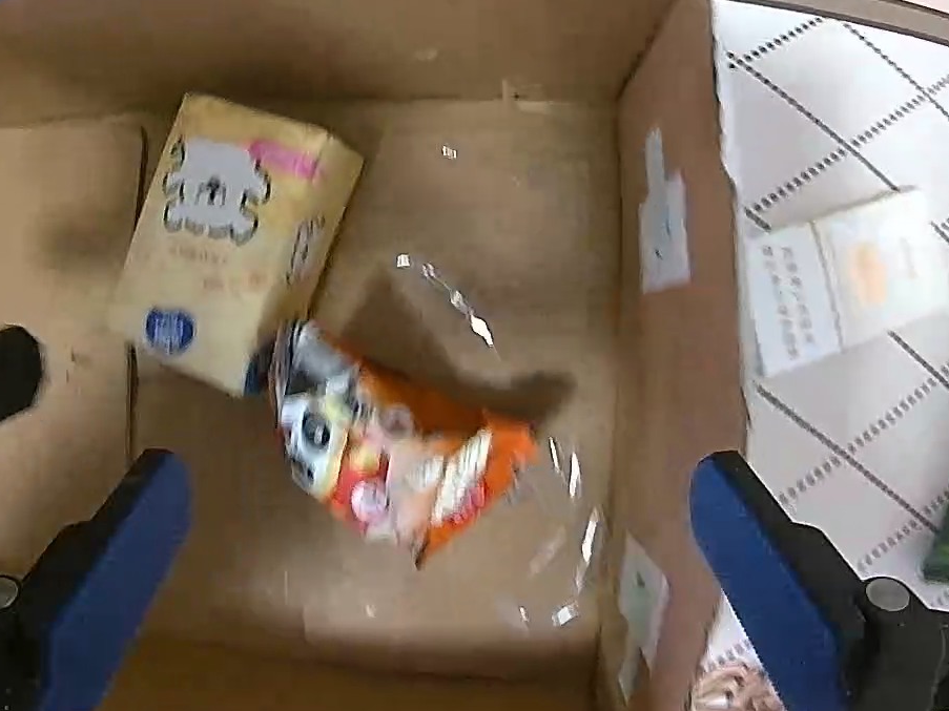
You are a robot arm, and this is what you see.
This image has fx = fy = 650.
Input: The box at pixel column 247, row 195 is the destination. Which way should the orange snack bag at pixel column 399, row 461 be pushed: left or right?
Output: Left
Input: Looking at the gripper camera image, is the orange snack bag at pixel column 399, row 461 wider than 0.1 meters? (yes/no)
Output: No
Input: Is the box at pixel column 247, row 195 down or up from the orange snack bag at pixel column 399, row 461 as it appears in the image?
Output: Up
